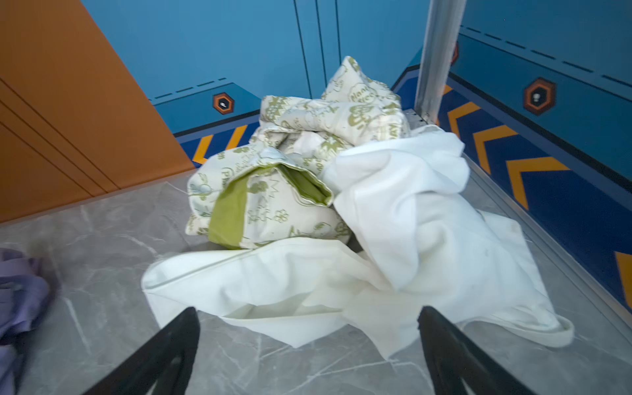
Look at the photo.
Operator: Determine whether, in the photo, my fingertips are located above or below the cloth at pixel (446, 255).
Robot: below
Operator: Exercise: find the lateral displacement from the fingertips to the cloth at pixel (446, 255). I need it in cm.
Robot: right by 11.3 cm
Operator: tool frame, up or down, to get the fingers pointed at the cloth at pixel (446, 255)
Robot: down
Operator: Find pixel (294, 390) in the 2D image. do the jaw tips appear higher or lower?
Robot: higher
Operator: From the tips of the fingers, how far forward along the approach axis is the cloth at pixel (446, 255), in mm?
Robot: 75 mm
